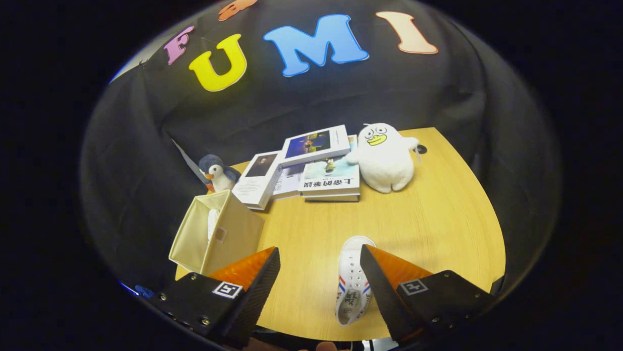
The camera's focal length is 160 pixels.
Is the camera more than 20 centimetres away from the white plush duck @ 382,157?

Yes.

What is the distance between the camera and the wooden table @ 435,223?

30.9 centimetres.

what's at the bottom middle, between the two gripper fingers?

it's a white shoe with some red and blue stripes.

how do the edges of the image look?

they're black and heavily vignetted, with a curved fisheye look.

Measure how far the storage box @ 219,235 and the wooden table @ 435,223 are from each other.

52.4 centimetres.

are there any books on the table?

yes, a few of them

